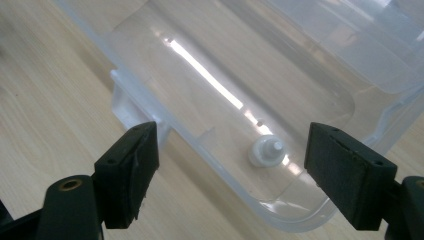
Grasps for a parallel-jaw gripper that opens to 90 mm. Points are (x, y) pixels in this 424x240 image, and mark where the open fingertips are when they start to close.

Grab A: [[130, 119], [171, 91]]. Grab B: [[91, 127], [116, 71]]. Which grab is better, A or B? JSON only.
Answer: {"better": "A", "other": "finger_hits_object"}

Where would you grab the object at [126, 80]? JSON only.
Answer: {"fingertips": [[124, 107], [159, 82]]}

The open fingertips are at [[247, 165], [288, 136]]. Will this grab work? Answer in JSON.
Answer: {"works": true}

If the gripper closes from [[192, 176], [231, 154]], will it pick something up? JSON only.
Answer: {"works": false, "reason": "misses"}

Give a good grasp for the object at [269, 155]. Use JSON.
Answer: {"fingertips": [[252, 164], [285, 138]]}

